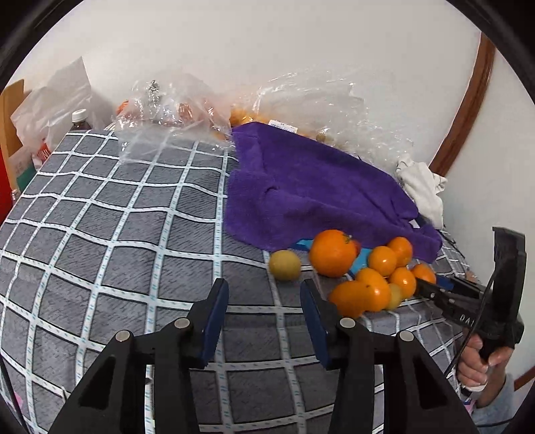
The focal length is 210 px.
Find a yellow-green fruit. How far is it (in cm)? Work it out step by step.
Location: (285, 264)
Endpoints: (269, 265), (300, 265)
Apparent span = 300 − 269 = 31 px
True span ≈ 2.4 cm
Distance = focal length × true span ÷ apparent span = 210 × 2.4 ÷ 31 = 16.3 cm
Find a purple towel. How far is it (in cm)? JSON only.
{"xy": [294, 187], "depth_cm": 25.8}
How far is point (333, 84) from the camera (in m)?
0.382
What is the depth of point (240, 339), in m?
0.114
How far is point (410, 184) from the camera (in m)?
0.421
